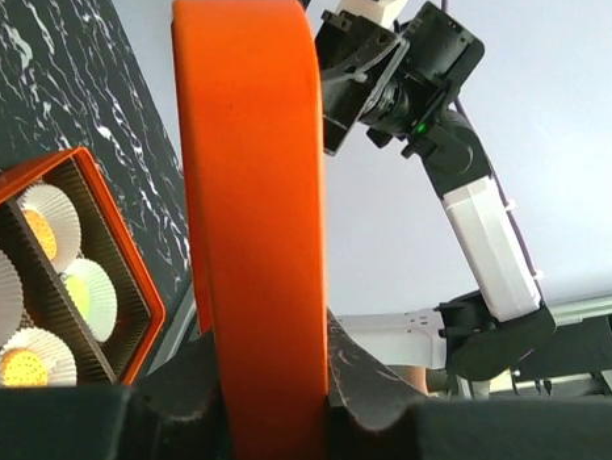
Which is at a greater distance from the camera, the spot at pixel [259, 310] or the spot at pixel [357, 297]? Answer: spot at pixel [357, 297]
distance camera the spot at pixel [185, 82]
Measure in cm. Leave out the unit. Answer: 6.3
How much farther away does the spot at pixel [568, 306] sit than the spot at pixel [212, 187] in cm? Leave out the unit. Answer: 86.4
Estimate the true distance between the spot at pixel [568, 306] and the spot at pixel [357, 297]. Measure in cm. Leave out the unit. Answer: 37.8
